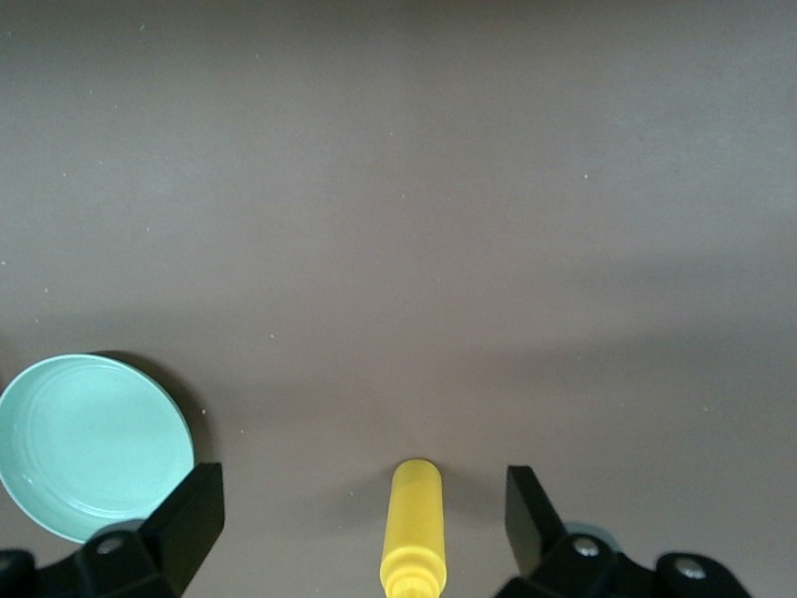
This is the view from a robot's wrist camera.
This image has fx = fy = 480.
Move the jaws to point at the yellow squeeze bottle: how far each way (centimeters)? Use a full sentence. For a straight-on approach to the yellow squeeze bottle, shift the end effector 2.1 cm to the right and 14.0 cm down.
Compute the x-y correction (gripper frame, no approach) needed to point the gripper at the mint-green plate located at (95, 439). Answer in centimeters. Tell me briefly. Move 29.5 cm to the left and 11.6 cm down.
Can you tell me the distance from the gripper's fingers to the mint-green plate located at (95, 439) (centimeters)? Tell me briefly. The mint-green plate sits 44.3 cm from the gripper's fingertips.
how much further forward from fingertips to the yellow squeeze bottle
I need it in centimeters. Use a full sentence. Projected onto the approach axis, the distance from the fingertips to the yellow squeeze bottle comes to 16.0 cm.
